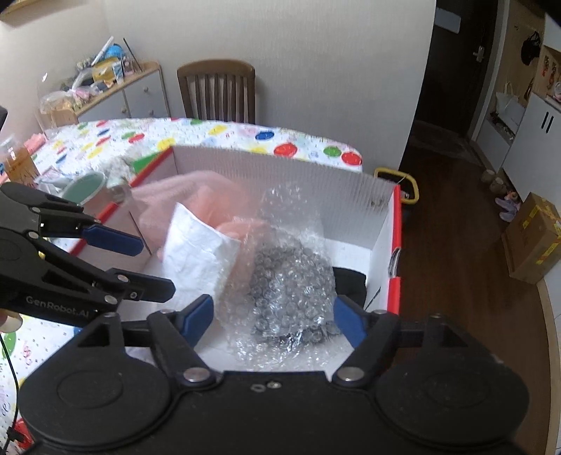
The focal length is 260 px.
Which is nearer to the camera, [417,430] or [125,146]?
[417,430]

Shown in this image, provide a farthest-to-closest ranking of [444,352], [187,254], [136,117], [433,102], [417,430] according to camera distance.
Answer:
[433,102] → [136,117] → [187,254] → [444,352] → [417,430]

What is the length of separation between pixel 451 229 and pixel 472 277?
33.7cm

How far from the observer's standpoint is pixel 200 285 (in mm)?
216

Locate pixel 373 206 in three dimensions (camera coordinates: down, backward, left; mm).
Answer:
(-34, -264, -104)

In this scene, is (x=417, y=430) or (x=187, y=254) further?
(x=187, y=254)

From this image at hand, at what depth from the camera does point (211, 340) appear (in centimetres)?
23.8

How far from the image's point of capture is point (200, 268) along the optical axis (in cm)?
21.4

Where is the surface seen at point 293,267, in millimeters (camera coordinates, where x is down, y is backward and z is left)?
(26, -237, -16)

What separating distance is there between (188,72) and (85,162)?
0.815m

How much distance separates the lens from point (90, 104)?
2.417ft

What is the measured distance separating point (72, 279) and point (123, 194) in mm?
274

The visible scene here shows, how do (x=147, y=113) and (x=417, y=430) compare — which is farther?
(x=147, y=113)

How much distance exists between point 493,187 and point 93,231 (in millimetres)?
2362

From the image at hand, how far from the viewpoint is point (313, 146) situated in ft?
1.537

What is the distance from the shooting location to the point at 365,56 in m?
0.825

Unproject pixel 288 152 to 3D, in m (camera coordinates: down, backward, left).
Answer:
(-0.155, -0.453, -0.023)

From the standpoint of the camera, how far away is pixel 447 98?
191.0 cm

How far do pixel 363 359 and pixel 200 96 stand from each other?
1361 mm

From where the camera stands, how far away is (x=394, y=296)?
0.527ft

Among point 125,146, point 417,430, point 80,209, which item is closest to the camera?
point 417,430

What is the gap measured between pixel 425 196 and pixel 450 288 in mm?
690

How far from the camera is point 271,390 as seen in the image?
0.183 ft
